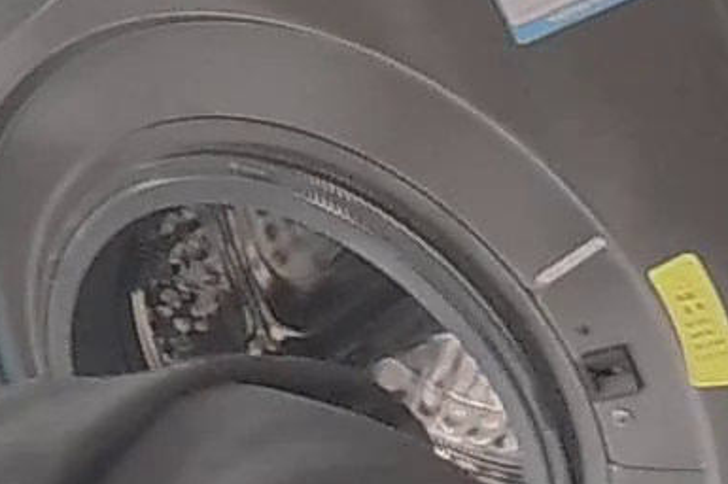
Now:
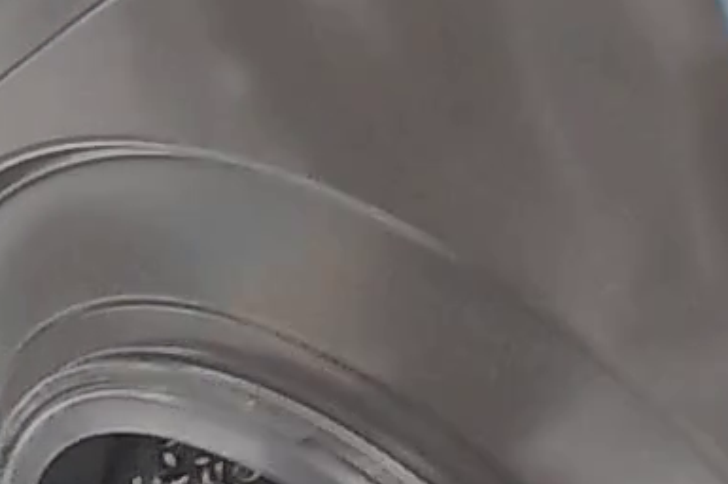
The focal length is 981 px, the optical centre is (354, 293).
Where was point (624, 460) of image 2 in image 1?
[441, 134]
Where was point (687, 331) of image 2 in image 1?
[455, 53]
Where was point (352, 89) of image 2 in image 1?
out of view
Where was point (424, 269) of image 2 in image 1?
[324, 54]
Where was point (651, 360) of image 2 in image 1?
[442, 72]
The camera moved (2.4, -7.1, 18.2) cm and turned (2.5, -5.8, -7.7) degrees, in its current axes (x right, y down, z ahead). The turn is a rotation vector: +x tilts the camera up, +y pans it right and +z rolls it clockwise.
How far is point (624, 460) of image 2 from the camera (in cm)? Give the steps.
Match in image 1: (441, 134)
Lens distortion: too large to triangulate
Estimated depth ≈ 19.1 cm
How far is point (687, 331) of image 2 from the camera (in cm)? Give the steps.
Match in image 1: (455, 53)
Lens distortion: too large to triangulate
Estimated depth ≈ 16.8 cm
